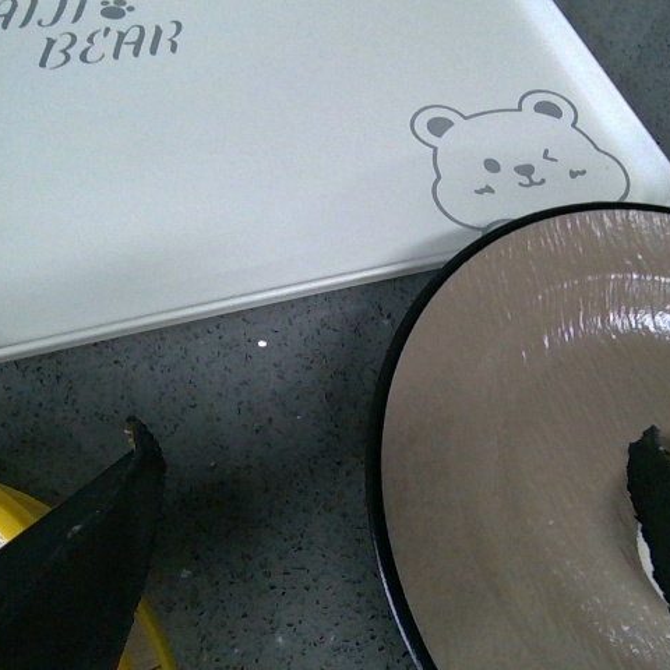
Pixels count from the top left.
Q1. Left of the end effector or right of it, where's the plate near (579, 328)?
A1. right

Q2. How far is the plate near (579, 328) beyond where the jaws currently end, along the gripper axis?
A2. 113mm

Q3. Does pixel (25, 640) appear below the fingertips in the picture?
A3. yes

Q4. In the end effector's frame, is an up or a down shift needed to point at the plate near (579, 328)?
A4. down

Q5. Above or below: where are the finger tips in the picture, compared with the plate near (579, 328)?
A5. below

